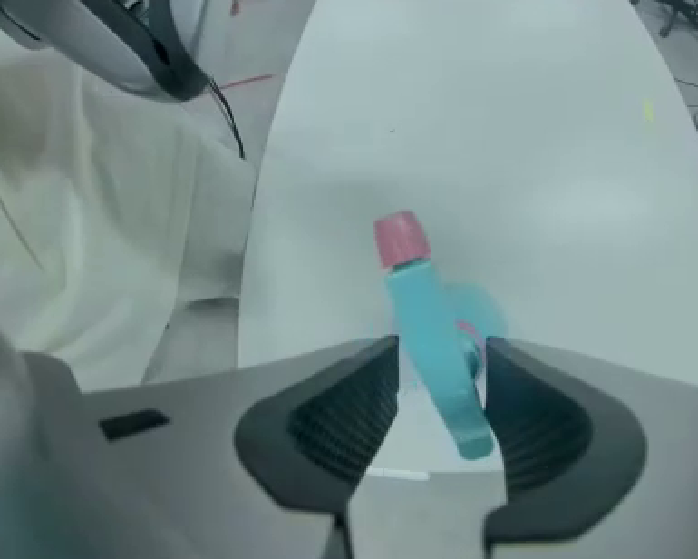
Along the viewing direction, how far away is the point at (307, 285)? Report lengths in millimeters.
around 316 mm
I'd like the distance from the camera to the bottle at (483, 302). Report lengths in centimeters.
around 25.0 cm
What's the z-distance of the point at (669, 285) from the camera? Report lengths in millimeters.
around 168 mm
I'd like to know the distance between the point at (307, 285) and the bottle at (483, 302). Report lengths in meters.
around 0.187 m
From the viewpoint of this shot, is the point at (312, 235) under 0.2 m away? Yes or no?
no
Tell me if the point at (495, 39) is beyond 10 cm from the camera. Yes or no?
yes
